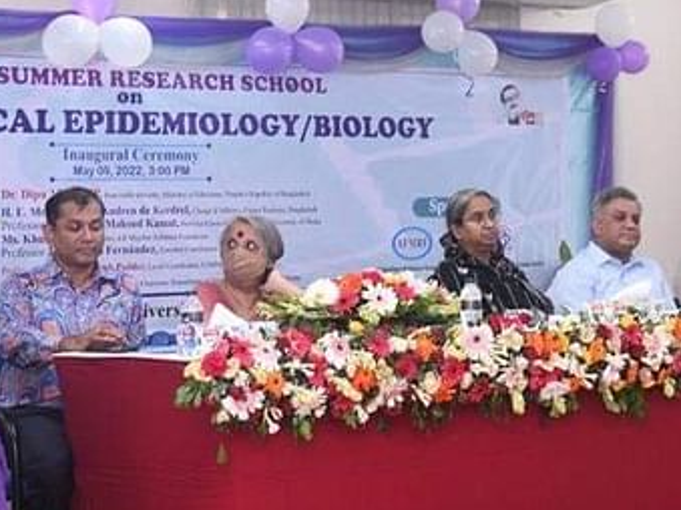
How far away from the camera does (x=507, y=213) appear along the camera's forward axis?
28.8ft

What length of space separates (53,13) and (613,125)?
11.9ft

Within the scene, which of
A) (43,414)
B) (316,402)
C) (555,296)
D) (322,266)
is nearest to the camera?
(316,402)

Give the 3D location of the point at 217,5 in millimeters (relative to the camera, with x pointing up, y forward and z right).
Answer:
(1296, 8371, -634)

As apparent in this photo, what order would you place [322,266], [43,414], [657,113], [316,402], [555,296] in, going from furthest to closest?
[657,113], [322,266], [555,296], [43,414], [316,402]

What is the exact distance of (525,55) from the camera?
896 cm

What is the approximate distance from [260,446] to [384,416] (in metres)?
0.39

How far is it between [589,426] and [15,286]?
78.0 inches

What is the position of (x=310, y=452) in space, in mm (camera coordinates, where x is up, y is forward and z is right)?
(-514, 4281, -80)

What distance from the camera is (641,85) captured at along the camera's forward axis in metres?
9.87

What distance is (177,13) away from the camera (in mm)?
8336

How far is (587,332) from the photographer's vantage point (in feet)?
15.8

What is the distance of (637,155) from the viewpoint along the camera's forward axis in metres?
9.87

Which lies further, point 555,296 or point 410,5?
point 410,5

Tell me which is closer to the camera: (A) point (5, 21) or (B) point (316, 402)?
(B) point (316, 402)

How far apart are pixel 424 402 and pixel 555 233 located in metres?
4.70

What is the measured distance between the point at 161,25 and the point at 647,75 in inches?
136

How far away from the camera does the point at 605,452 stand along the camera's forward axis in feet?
15.9

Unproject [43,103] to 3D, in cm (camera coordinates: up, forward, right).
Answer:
(69, 738, -136)

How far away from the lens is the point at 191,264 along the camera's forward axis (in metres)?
7.74

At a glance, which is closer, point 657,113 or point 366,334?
point 366,334

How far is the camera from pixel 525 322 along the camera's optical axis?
4766mm

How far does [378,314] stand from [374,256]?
3866mm
